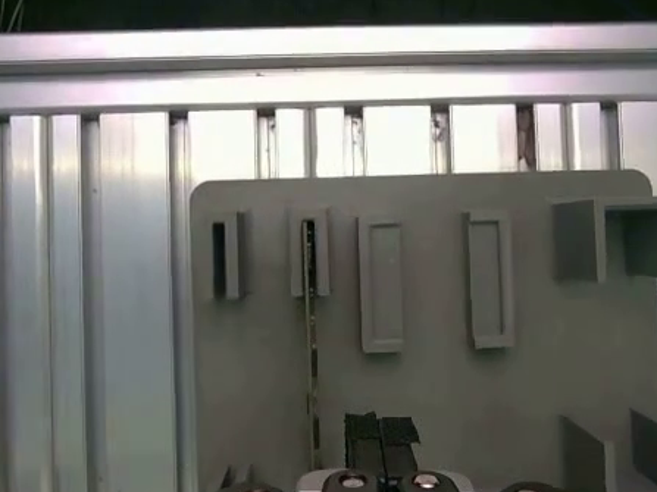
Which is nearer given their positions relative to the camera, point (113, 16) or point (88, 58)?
point (88, 58)

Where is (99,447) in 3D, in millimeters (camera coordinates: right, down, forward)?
(-102, 89, 264)

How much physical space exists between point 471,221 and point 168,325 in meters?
0.140

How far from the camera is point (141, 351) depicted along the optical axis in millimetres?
263

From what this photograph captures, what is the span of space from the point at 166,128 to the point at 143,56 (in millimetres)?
34

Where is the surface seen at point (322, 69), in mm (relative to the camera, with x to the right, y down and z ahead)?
(-3, -81, 264)

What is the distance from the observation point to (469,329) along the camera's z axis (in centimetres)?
25.6

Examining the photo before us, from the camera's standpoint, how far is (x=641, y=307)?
10.24 inches

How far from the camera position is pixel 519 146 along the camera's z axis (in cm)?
26.8

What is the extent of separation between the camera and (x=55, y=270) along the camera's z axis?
0.262 meters

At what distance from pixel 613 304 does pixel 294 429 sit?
15.2cm

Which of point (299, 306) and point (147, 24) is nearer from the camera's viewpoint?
point (299, 306)

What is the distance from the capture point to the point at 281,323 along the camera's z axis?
257 millimetres

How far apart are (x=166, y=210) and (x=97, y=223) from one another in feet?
0.105

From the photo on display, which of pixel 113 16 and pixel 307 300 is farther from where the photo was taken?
pixel 113 16

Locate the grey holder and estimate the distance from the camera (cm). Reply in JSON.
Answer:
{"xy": [488, 404], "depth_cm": 25.8}

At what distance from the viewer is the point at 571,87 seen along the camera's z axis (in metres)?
0.265

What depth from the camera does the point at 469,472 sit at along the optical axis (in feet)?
0.850
